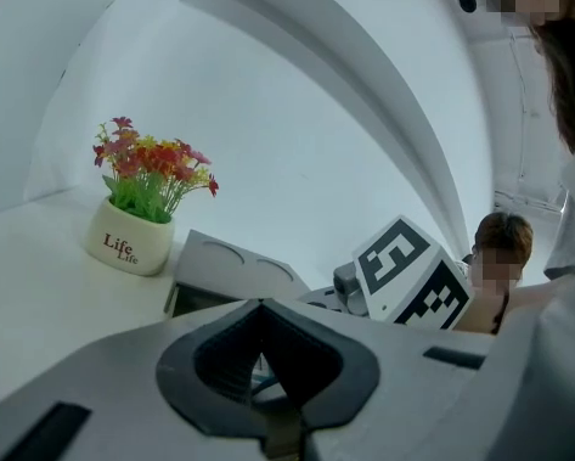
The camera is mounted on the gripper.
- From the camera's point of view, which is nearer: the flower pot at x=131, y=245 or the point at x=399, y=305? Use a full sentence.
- Of the flower pot at x=131, y=245 and the point at x=399, y=305, the one in front from the camera's view is the point at x=399, y=305.
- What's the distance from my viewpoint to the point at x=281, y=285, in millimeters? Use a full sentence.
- The distance from the camera to the point at x=281, y=285 is 319 millimetres.
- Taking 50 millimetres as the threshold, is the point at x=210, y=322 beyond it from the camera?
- Yep.
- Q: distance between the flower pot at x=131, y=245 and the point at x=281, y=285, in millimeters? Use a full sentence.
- distance from the flower pot at x=131, y=245 to the point at x=281, y=285 is roughly 240 millimetres
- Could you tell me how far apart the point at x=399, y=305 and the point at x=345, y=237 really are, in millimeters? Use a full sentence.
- The distance from the point at x=399, y=305 to the point at x=345, y=237 is 688 millimetres.
